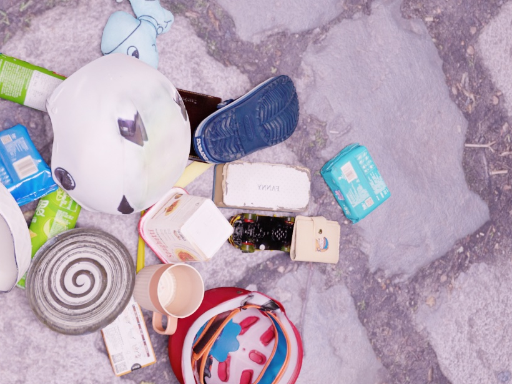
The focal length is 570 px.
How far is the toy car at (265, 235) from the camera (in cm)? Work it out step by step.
Endpoints: (230, 222), (293, 228)
Real size ≈ 11.7 cm
Size in pixels = √((293 − 230)² + (228 − 222)²) = 63 px
Distance = focal length × real size ÷ size in pixels = 570 × 11.7 ÷ 63 = 105.9 cm
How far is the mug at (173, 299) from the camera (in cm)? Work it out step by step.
Endpoints: (170, 263), (170, 335)
Real size ≈ 11.7 cm
Size in pixels = 335 − 263 = 72 px
Distance = focal length × real size ÷ size in pixels = 570 × 11.7 ÷ 72 = 92.6 cm
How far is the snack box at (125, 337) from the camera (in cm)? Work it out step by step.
Endpoints: (130, 299), (151, 364)
Real size ≈ 11.8 cm
Size in pixels = √((151 − 130)² + (364 − 299)²) = 68 px
Distance = focal length × real size ÷ size in pixels = 570 × 11.8 ÷ 68 = 98.9 cm
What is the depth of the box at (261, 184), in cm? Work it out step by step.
Endpoints: (213, 183), (310, 189)
Real size ≈ 17.4 cm
Size in pixels = √((310 − 213)² + (189 − 183)²) = 97 px
Distance = focal length × real size ÷ size in pixels = 570 × 17.4 ÷ 97 = 102.2 cm
